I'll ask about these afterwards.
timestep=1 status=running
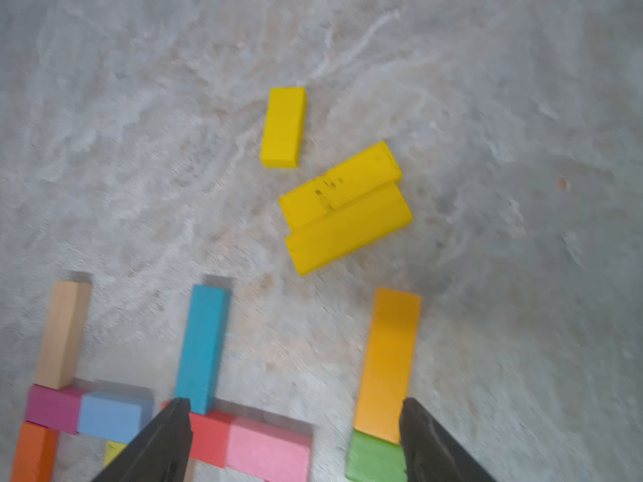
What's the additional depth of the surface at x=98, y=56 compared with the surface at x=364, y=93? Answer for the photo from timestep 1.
5.2 centimetres.
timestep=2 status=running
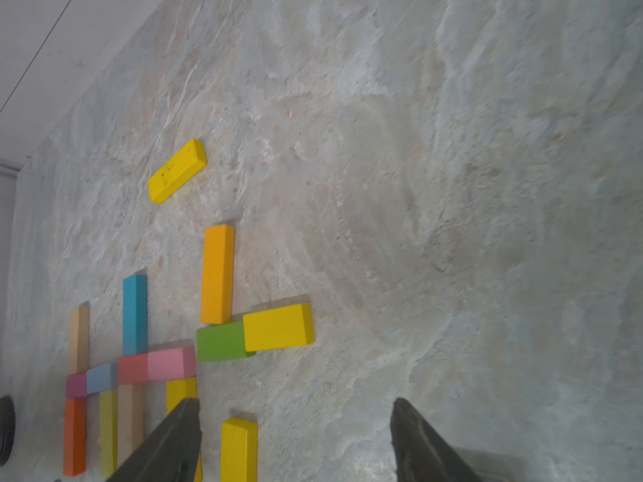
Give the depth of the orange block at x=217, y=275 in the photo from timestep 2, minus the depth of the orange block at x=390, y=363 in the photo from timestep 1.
6.9 centimetres.
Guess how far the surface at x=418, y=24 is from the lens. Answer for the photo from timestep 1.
24.6 centimetres.
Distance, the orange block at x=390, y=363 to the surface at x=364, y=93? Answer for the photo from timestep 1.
20.1 centimetres.
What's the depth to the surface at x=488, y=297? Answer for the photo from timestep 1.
19.9 centimetres.
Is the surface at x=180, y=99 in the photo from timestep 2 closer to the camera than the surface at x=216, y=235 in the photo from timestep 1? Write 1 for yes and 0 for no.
0
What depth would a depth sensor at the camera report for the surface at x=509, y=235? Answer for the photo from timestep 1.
20.5 centimetres.
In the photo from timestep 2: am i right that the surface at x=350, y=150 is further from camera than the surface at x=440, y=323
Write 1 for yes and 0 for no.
1
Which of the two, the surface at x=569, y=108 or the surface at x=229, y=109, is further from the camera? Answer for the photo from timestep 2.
The surface at x=229, y=109.
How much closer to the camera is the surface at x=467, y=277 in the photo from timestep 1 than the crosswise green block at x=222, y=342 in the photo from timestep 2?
3.4 centimetres.
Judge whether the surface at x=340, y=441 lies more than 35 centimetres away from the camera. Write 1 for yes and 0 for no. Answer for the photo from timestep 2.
0
